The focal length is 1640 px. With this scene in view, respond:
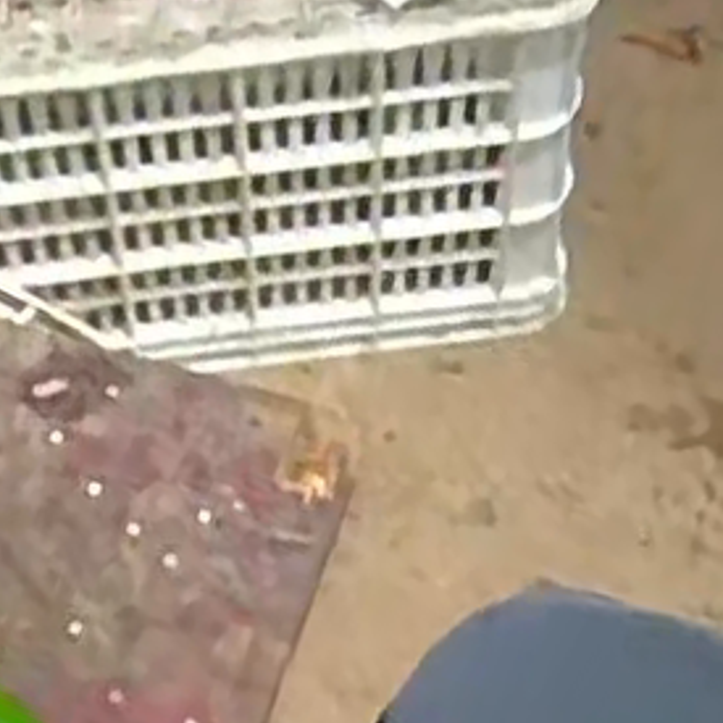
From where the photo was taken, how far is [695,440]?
1044 millimetres

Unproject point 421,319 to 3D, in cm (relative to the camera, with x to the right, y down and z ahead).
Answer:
(3.9, -2.8, 107.2)

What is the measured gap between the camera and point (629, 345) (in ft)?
3.556

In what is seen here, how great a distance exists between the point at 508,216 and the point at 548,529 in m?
0.192

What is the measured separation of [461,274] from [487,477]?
0.423 feet

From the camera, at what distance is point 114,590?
1.954 ft

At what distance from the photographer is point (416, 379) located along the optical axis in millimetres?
1076

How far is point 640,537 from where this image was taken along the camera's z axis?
3.300 feet

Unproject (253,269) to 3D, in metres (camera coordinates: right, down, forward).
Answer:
(-0.067, -0.057, 1.019)

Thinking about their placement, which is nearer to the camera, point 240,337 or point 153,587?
point 153,587

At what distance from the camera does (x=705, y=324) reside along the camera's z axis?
1080 mm

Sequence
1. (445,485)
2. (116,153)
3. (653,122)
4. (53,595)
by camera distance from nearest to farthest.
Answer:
(53,595) → (116,153) → (445,485) → (653,122)

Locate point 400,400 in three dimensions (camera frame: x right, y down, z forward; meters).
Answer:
(0.025, 0.025, 1.070)

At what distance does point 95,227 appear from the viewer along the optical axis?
3.177 ft

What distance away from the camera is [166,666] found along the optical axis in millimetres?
582

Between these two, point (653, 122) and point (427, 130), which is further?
point (653, 122)

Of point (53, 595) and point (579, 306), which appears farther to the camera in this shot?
point (579, 306)

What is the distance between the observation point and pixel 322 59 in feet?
2.889

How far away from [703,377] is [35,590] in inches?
22.91

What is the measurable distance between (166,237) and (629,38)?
43.0 cm

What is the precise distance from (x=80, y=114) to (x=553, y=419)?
36.6 cm

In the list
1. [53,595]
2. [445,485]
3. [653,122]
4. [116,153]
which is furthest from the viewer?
[653,122]

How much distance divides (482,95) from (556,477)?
249 millimetres
